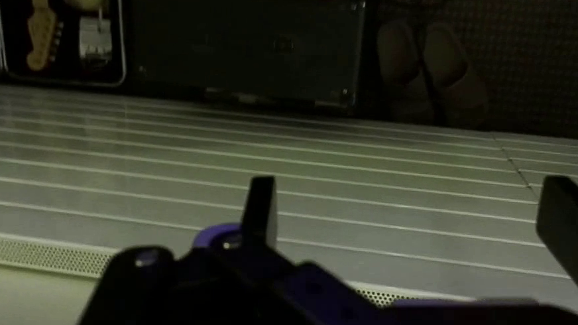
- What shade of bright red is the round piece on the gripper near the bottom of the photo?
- It isn't red; it's purple.
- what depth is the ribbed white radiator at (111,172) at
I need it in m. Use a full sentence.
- The camera sees the ribbed white radiator at (111,172) at a depth of 0.81 metres.
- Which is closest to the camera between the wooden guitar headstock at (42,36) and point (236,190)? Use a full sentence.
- Comparing the wooden guitar headstock at (42,36) with point (236,190), the nearer to the camera is point (236,190).
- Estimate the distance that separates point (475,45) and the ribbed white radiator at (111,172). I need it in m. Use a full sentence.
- Point (475,45) and the ribbed white radiator at (111,172) are 0.96 metres apart.
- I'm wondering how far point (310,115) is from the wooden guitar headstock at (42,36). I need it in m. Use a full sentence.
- The distance separating the wooden guitar headstock at (42,36) and point (310,115) is roughly 0.82 metres.
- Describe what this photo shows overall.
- A pale surface with raised parallel ridges stretches across the middle of a dimly lit view, with a strip of perforated material along its lower edge. Beyond it are dark objects, including a light-rimmed tray or case at the upper left and a pair of slipper-like shapes at the upper right. Dark gripper parts, with a bit of purple, fill the bottom of the frame.
